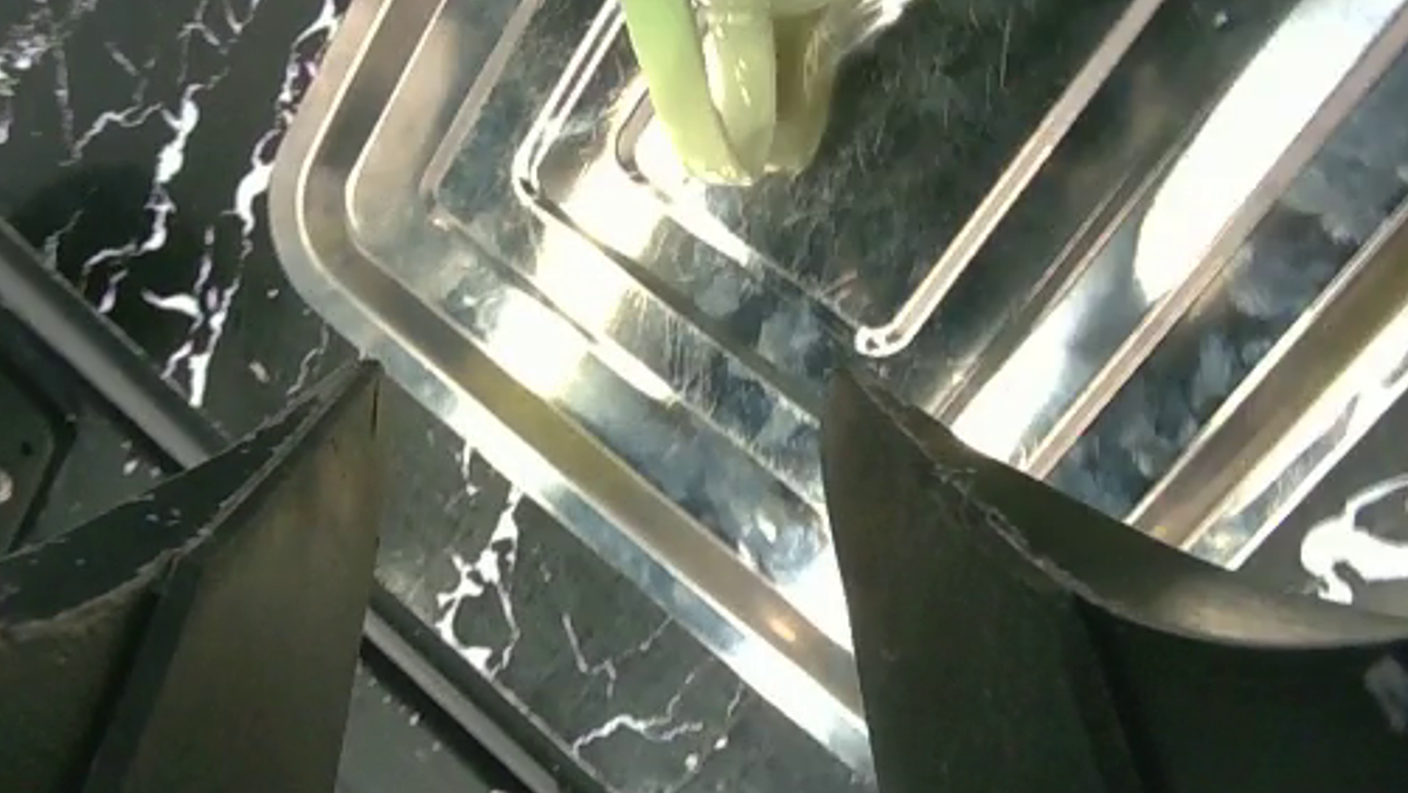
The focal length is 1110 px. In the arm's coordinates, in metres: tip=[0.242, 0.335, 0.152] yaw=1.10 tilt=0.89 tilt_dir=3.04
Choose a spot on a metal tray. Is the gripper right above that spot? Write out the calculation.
Metal tray: pixel (1145, 206)
Spot straight below the gripper: (830, 290)
Gap right in the image: about 0.071 m
Gap up in the image: about 0.020 m
Image right, in the arm's axes = (cos(yaw), sin(yaw)) = (cos(1.10), sin(1.10)) = (0.454, 0.891)
Image up, in the arm's axes = (-sin(yaw), cos(yaw)) = (-0.891, 0.454)
Move = gap right * image right + gap up * image up = 0.071 * (0.454, 0.891) + 0.020 * (-0.891, 0.454) = (0.014, 0.072) m
New position = tip + move = (0.242, 0.335) + (0.014, 0.072) = (0.256, 0.407) m
Length of the move = sqrt(0.014^2 + 0.072^2) = 0.073 m
Lined up (within 0.02 m)? 0.073 >= 0.02, so no
